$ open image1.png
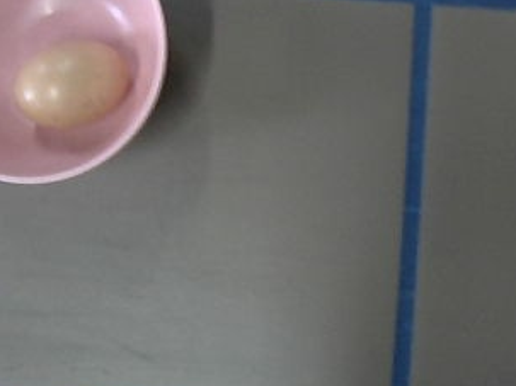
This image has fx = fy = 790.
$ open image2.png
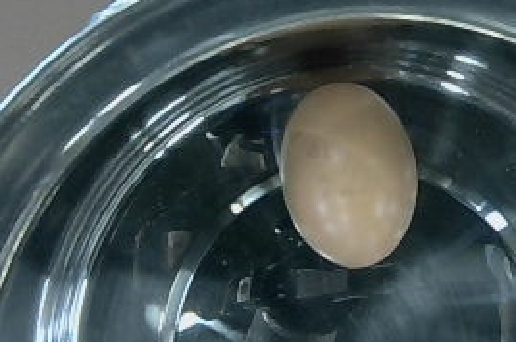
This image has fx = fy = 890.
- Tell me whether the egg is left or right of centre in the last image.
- right
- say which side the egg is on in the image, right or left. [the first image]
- left
